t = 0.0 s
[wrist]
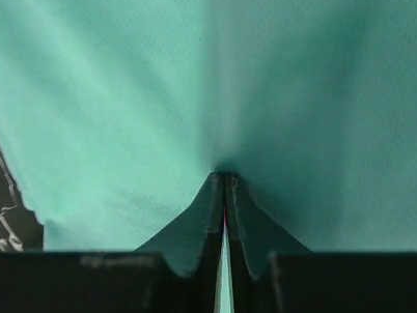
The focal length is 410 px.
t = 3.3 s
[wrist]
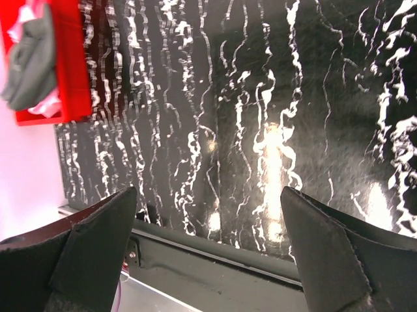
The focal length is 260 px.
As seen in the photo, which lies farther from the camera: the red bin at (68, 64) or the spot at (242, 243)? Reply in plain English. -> the red bin at (68, 64)
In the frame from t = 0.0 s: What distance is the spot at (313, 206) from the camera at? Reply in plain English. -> It's roughly 14.0 cm from the lens.
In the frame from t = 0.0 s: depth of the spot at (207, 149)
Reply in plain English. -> Roughly 14.4 cm.
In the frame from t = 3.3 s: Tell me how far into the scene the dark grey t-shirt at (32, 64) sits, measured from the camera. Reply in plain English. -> The depth is 51.5 cm.
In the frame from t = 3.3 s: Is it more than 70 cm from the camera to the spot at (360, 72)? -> no
